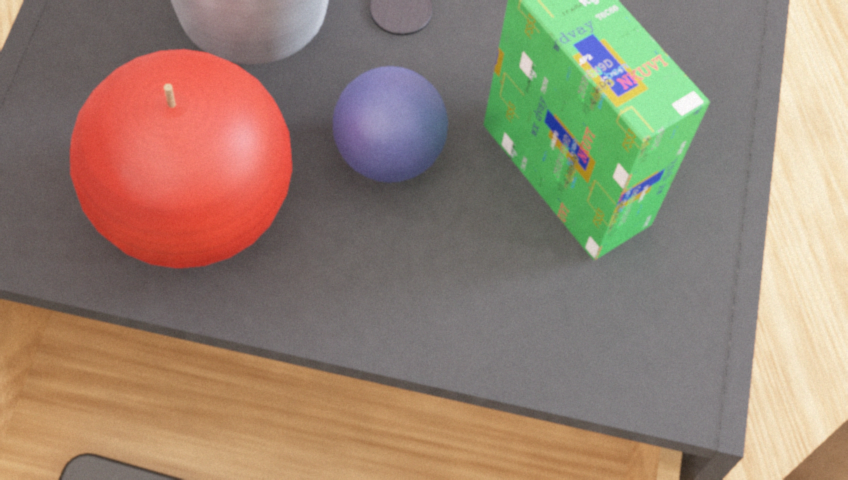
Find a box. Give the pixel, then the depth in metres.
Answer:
(591, 114), 0.425 metres

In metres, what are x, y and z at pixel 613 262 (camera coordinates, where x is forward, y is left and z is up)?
(0.481, -0.071, -0.008)

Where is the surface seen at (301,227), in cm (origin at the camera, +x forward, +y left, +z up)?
(48.0, 4.5, 0.5)

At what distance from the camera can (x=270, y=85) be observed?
1.664 feet

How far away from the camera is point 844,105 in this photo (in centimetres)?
78.0

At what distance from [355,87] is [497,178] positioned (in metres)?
0.068

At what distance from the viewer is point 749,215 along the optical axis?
494 millimetres

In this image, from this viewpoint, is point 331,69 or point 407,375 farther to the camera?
point 331,69

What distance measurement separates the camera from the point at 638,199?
45.2 cm

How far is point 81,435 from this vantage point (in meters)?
0.540

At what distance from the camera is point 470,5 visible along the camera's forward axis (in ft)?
1.742

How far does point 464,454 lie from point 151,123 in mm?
211

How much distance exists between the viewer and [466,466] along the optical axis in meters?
0.544

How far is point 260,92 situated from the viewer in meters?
0.438

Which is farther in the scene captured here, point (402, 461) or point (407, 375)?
point (402, 461)

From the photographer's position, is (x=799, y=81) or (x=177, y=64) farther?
(x=799, y=81)

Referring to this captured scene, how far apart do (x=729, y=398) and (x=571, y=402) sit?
2.23 inches

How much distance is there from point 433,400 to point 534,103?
158mm
